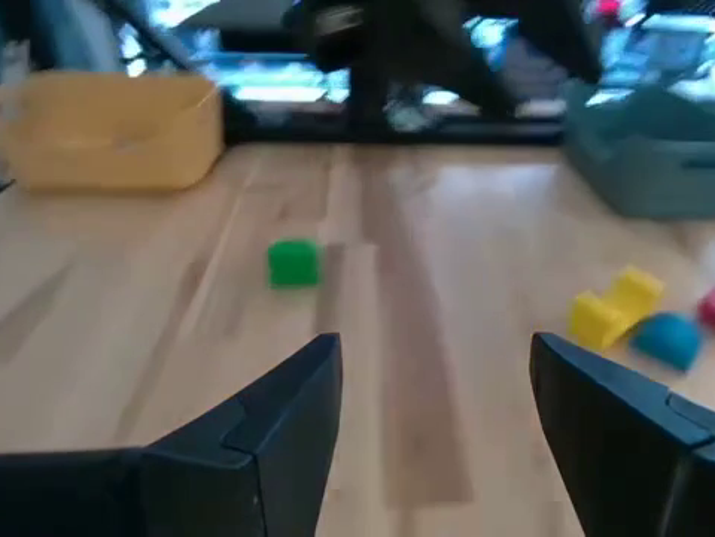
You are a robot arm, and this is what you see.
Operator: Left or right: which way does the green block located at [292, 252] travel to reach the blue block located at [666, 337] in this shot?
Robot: right
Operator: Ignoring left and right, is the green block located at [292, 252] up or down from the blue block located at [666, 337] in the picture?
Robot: up
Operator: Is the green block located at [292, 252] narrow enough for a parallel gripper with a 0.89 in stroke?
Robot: No
